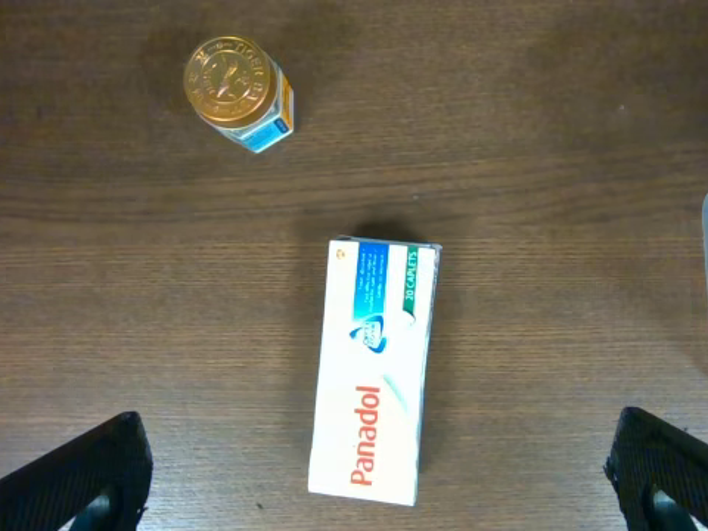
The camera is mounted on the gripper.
Which way should I slide the crop box to centre the gold lid seen at 230,81, right or left?
Options: right | left
Answer:
left
A stop to keep the gold lid seen at 230,81 from being dragged toward the gripper should go on which side of the gold lid seen at 230,81, right or left, in the camera's view?
Options: right | left
Answer:
right
